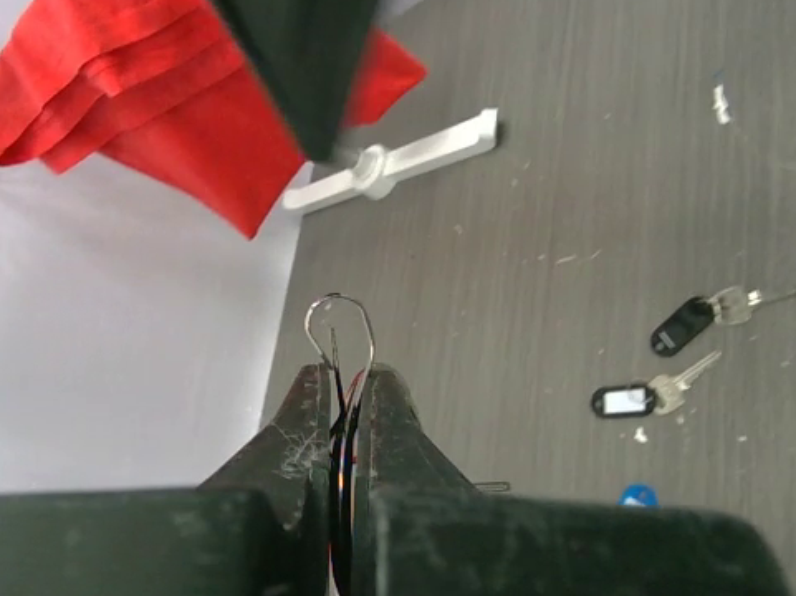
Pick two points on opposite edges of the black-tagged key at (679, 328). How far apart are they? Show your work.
Actual size ≈ 4.7 cm
Edges: (653, 351), (710, 302)
Size in pixels = √((710 - 653)² + (351 - 302)²) = 75 px
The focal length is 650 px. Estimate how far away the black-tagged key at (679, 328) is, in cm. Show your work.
Distance = focal length × actual size / size in pixels = 650 × 4.7 / 75 = 40.7 cm
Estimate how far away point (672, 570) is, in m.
0.033
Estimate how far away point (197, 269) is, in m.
0.820
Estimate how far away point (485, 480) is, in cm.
51.6
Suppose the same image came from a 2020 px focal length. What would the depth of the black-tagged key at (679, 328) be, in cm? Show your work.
Distance = focal length × actual size / size in pixels = 2020 × 4.7 / 75 = 126.6 cm
